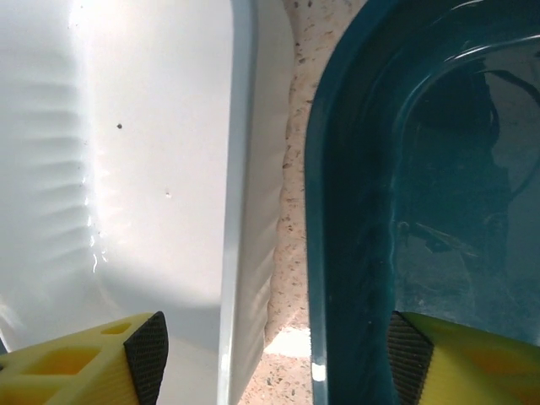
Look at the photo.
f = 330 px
Question: Which side of the dark teal tub at column 423, row 145 would you tap to send it away from the middle of the picture, left or right?
Answer: Left

Question: With the camera held level facing north, which way from centre lies the dark teal tub at column 423, row 145, east or west?
Answer: East

